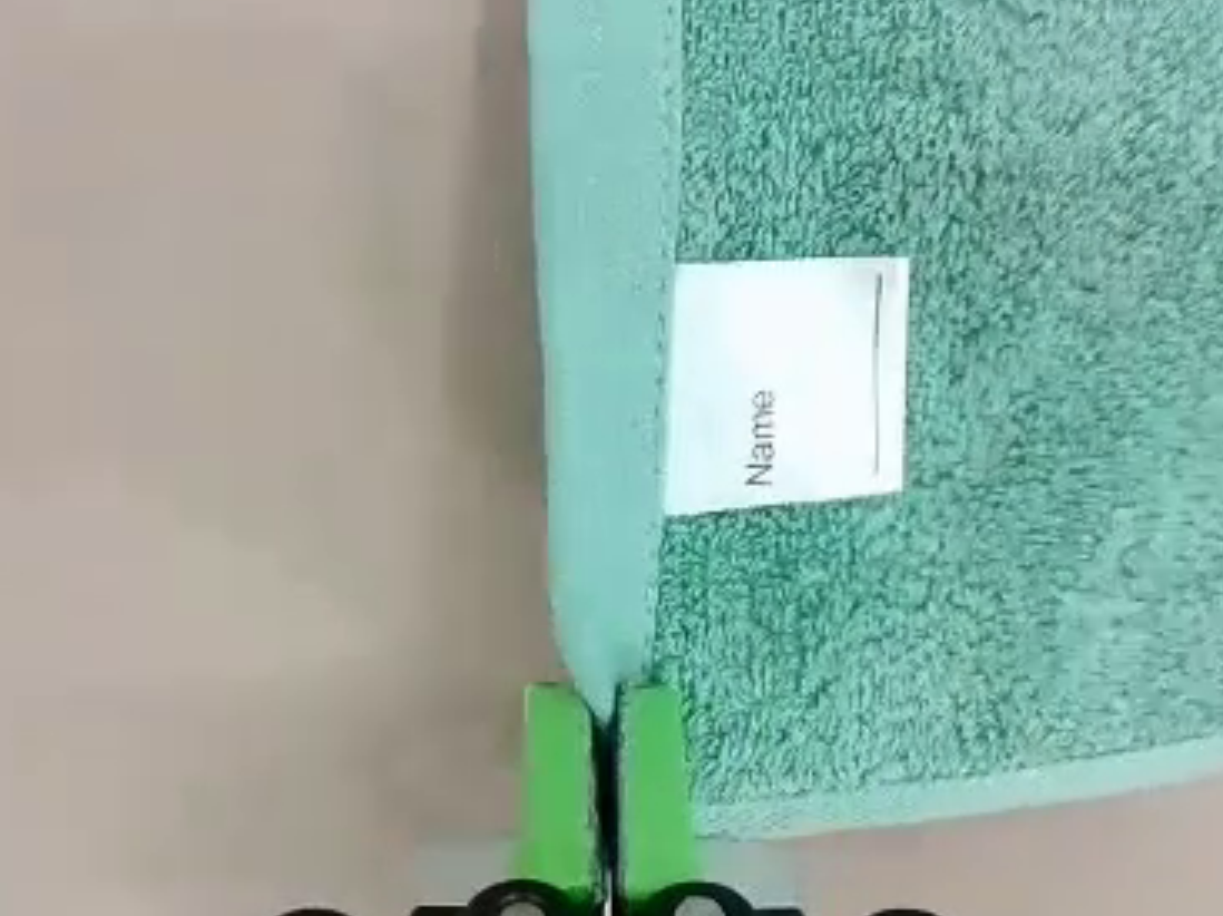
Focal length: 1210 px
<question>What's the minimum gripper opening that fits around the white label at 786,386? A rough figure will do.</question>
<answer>31 mm</answer>
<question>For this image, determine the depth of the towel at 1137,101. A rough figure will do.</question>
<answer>144 mm</answer>
